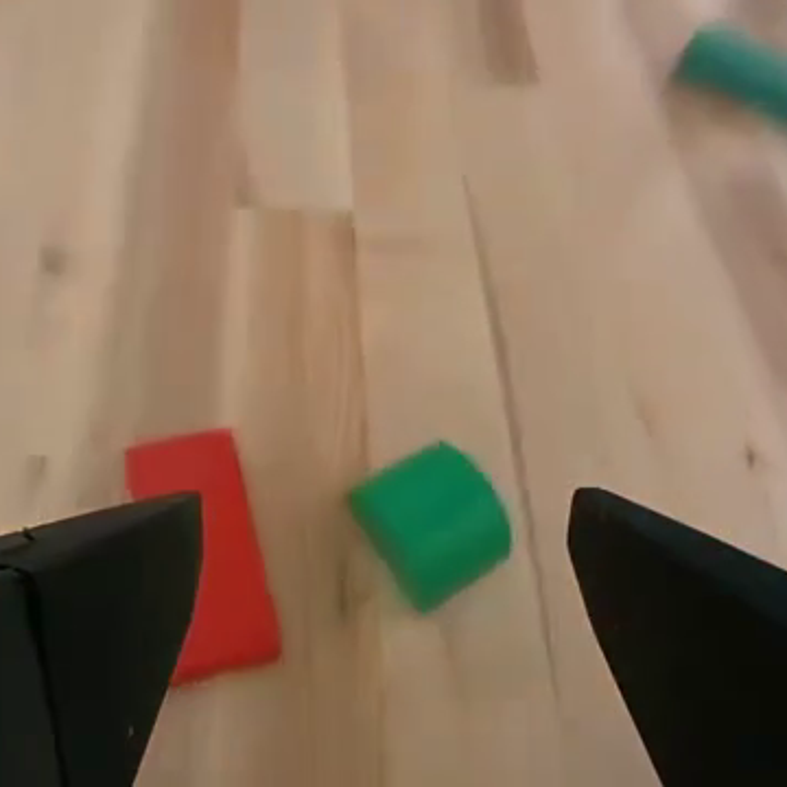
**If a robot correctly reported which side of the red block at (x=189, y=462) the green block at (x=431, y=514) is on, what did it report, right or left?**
Right

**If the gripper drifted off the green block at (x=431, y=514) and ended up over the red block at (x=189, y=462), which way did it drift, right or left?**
Left

